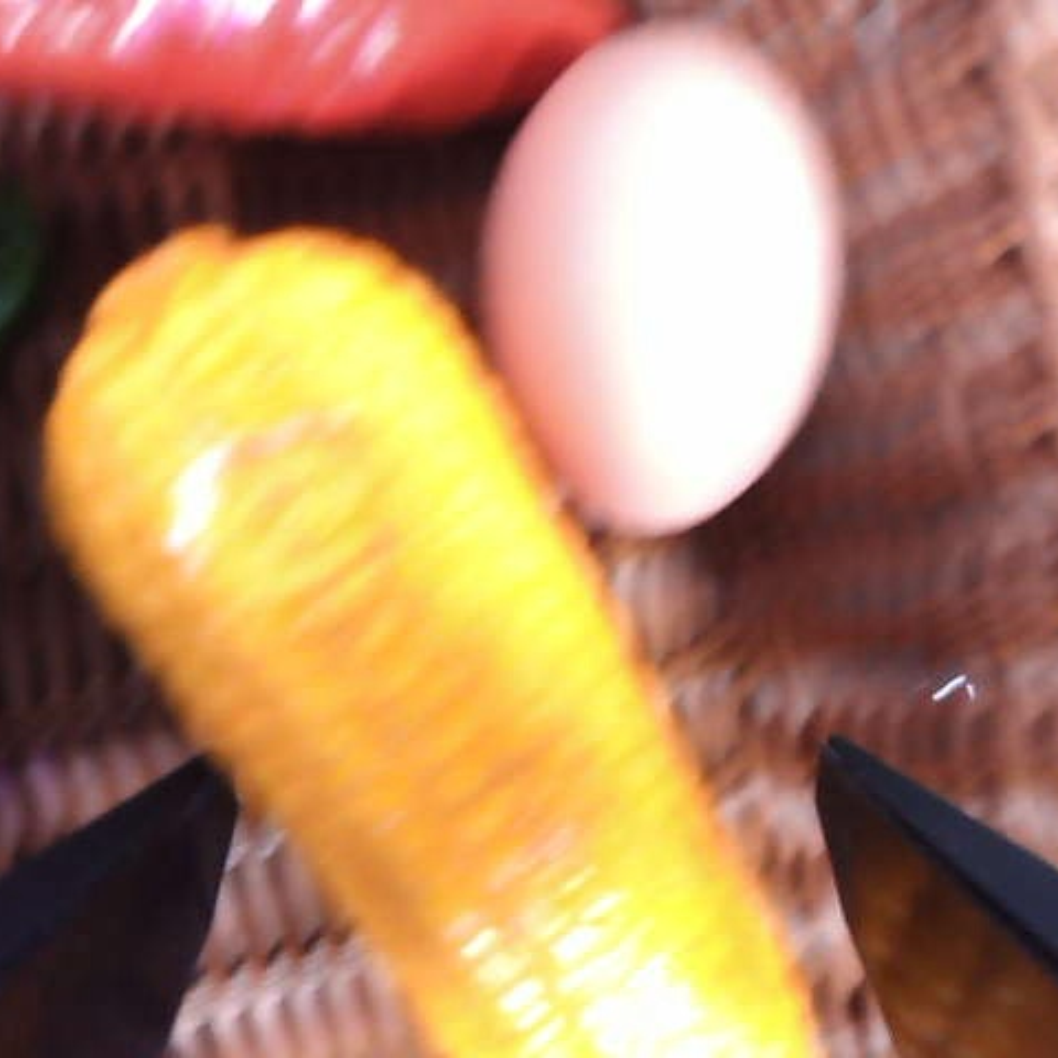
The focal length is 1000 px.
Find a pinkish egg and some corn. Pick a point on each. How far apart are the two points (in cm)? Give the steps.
Pinkish egg: at (664, 278), depth ≈ 11.9 cm
Corn: at (402, 730), depth ≈ 10.3 cm
Gap in the image plane ≈ 5.8 cm
Depth gap = 11.9 − 10.3 = 1.6 cm
Distance = √(gap in the image plane² + depth gap²) = √(5.8² + 1.6²) = 6.0 cm
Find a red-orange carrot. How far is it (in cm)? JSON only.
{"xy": [225, 56], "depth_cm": 11.6}
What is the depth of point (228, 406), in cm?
9.7
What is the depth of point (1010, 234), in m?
0.120
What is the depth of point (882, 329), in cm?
13.5
